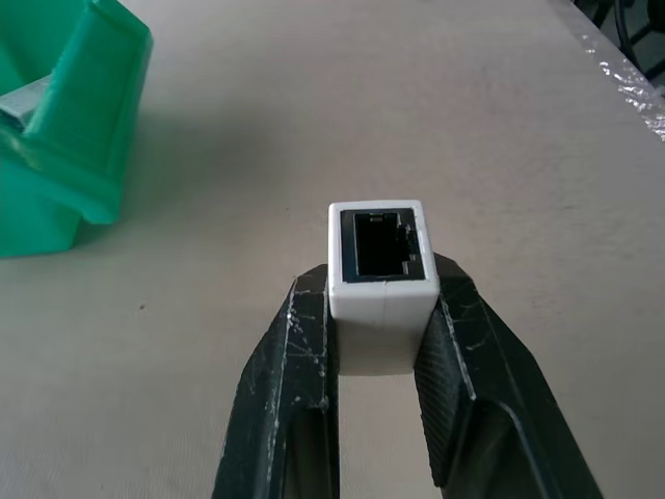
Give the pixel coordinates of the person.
I don't see any person in this image.
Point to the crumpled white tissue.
I don't see the crumpled white tissue anywhere in the frame.
